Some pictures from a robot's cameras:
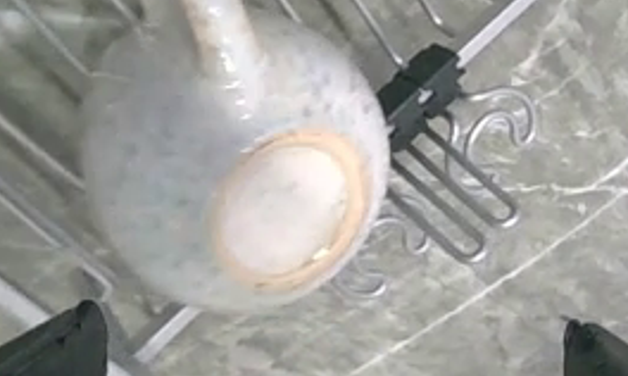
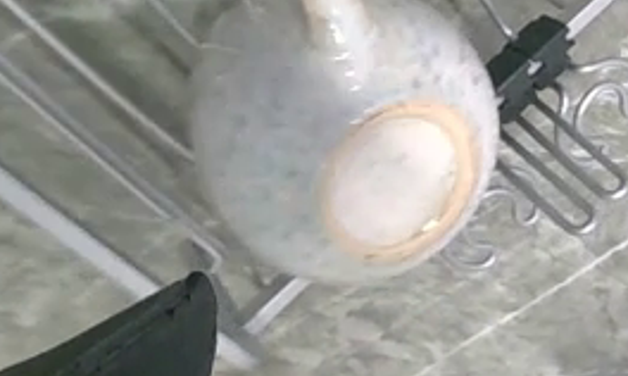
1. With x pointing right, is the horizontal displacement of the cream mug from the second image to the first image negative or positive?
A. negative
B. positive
A
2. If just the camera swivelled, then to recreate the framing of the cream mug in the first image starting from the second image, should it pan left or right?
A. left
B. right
B
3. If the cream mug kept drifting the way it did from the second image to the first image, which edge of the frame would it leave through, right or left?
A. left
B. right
A
